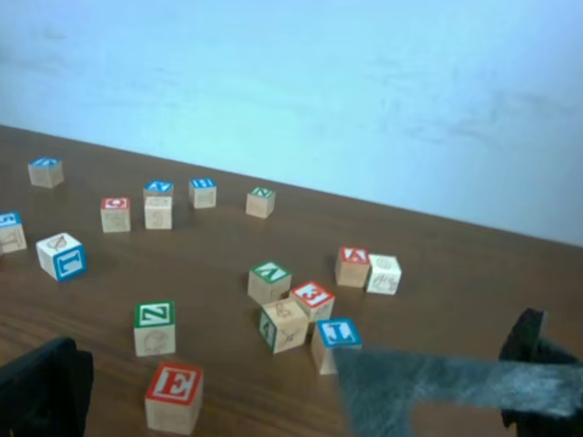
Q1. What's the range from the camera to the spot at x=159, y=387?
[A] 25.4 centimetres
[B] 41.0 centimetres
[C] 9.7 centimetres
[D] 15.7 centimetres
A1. [A] 25.4 centimetres

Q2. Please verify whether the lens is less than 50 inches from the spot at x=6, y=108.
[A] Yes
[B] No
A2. [A] Yes

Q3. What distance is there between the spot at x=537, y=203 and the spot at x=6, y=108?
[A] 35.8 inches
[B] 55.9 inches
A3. [A] 35.8 inches

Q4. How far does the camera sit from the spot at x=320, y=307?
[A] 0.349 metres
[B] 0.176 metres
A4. [A] 0.349 metres

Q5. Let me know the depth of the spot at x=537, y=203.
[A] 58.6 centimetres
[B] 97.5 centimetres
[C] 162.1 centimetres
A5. [A] 58.6 centimetres

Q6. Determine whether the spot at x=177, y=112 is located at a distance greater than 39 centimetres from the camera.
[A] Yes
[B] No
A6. [A] Yes

